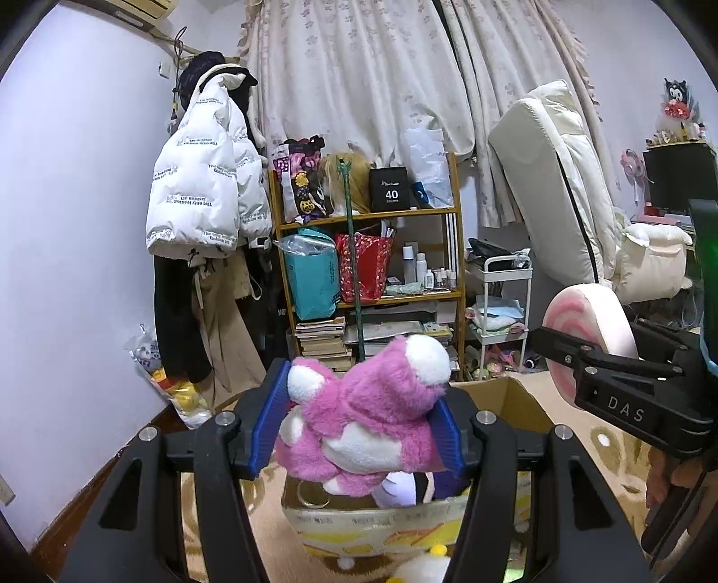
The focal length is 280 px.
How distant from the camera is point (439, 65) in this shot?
910mm

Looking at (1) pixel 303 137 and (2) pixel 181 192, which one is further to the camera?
(1) pixel 303 137

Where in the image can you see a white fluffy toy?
(422,567)

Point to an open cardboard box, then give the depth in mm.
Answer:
(515, 403), 261 mm

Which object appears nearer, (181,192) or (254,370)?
(181,192)

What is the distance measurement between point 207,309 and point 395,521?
938 millimetres

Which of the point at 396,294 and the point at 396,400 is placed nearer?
the point at 396,400

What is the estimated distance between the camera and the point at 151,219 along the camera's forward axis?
1.837ft

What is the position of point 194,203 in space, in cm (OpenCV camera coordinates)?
(-43.2, -23.8, 62.5)

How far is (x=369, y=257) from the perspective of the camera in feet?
3.266

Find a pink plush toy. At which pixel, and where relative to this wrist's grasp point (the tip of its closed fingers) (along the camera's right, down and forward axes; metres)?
[363,417], offset (0.003, 0.012, -0.035)

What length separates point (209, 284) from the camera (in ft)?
2.895

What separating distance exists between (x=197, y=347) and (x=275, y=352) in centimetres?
34.5

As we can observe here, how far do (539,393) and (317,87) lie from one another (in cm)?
138.6

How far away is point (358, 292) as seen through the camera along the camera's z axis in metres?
0.955

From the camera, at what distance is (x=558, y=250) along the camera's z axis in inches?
30.52

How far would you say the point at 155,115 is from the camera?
33.74 inches

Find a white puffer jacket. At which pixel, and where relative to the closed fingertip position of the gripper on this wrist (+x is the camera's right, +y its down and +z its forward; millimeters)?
(202,179), offset (-427, -351, 510)

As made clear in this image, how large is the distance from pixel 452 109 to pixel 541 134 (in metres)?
0.536

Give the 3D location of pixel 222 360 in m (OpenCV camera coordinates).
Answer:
(-0.520, 0.266, 0.973)

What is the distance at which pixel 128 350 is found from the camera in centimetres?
74.8
